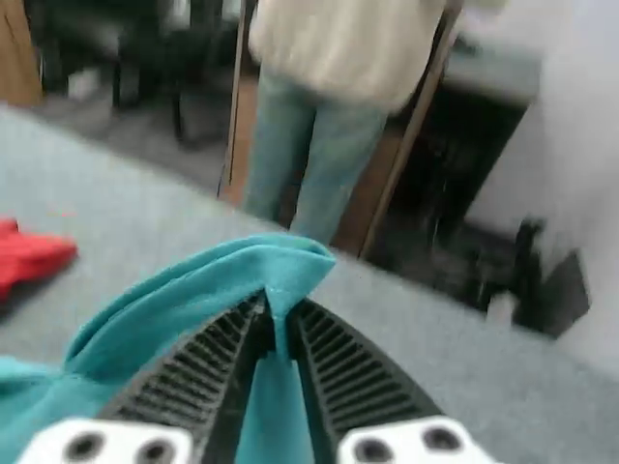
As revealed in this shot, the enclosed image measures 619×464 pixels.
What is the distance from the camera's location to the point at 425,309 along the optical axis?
0.547m

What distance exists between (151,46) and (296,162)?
991 millimetres

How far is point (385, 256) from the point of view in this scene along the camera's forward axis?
168.6 centimetres

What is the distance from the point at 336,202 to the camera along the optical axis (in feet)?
3.624

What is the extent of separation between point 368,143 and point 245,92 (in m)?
0.410

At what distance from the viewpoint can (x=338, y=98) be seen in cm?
88.5

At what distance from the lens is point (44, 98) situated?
203.9cm

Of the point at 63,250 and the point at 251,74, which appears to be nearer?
the point at 63,250

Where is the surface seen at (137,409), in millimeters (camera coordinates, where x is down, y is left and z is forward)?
(35, 32, 84)

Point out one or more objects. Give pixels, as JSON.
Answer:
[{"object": "teal shirt", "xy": [174, 301]}]

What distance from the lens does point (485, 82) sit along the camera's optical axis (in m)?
1.282

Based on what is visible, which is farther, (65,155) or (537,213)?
(537,213)

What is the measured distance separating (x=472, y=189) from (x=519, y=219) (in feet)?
0.774

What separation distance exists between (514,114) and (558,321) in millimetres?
658

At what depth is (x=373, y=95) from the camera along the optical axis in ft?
2.865

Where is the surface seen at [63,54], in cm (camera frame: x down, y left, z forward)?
(-76.1, 106.0, 194.1)

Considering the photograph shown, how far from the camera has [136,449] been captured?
6.9 centimetres

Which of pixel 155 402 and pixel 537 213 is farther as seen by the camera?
pixel 537 213
